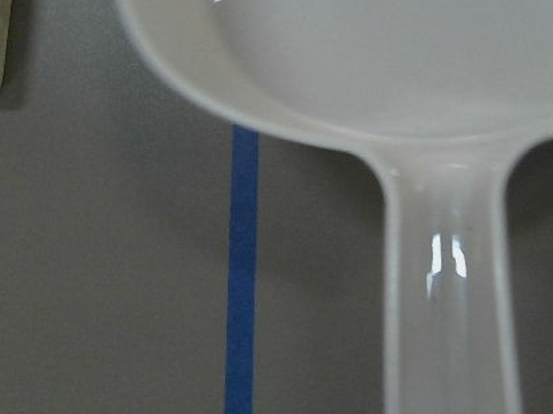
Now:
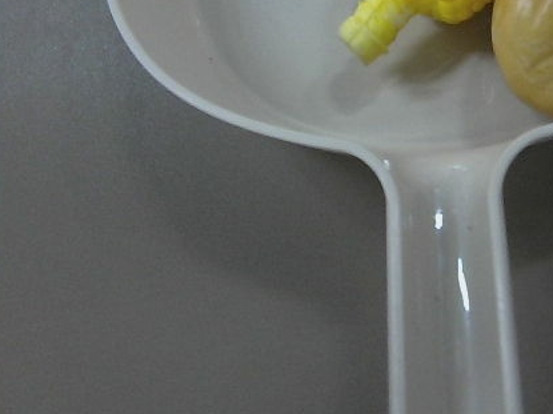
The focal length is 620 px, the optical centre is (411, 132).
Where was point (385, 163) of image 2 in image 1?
moved
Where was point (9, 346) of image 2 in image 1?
out of view
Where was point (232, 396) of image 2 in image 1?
out of view
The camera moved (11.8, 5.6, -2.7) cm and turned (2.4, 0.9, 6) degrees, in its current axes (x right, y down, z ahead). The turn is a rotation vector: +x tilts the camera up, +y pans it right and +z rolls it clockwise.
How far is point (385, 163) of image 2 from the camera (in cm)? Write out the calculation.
Same point in image 1: it moved, so can't triangulate
Estimated depth ≈ 17.0 cm
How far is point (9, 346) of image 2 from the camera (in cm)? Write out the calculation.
Same point in image 1: out of view, so can't triangulate
Estimated depth ≈ 23.1 cm
